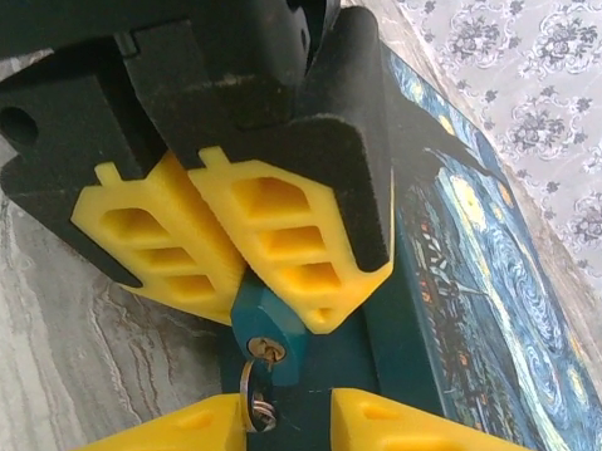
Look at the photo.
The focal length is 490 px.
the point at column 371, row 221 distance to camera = 7.6 centimeters
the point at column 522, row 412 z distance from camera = 13.1 centimeters
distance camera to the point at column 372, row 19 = 10.2 centimeters
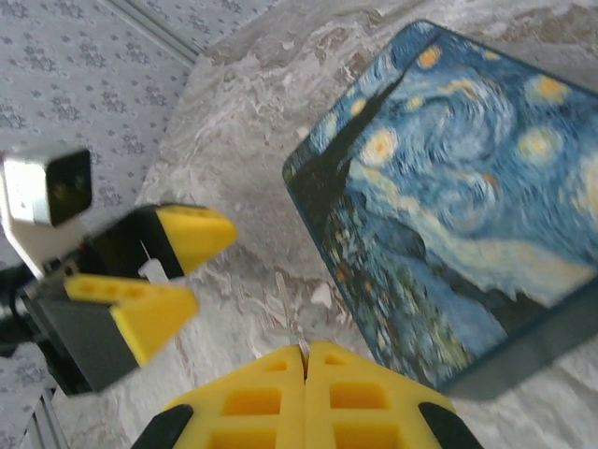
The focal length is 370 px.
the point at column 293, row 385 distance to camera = 7.0 centimeters
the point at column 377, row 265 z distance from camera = 17.0 centimeters
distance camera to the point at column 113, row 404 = 45.8 centimeters
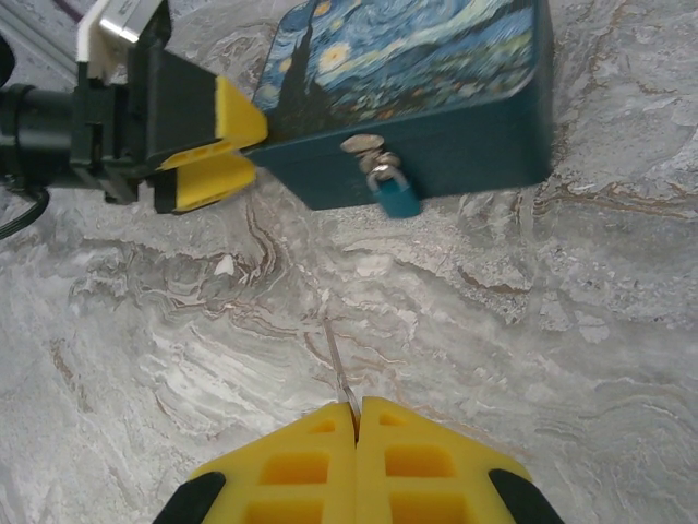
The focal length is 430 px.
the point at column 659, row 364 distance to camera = 17.6 centimeters
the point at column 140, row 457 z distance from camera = 29.8 centimeters
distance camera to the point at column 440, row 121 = 19.9 centimeters
